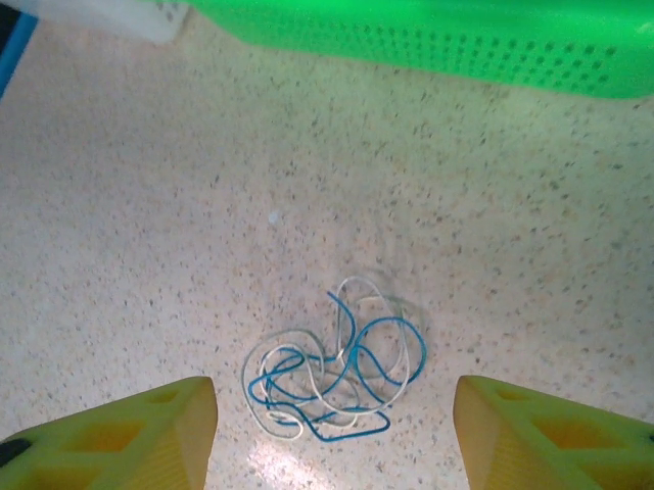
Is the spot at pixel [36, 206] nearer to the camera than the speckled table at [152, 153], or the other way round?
speckled table at [152, 153]
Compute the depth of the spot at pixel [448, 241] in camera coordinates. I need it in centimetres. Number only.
21.7
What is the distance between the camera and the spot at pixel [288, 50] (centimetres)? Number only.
30.2
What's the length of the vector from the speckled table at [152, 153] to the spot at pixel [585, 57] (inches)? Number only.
12.2
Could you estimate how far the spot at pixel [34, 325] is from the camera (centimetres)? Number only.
35.1
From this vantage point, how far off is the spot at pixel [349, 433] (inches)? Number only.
8.4
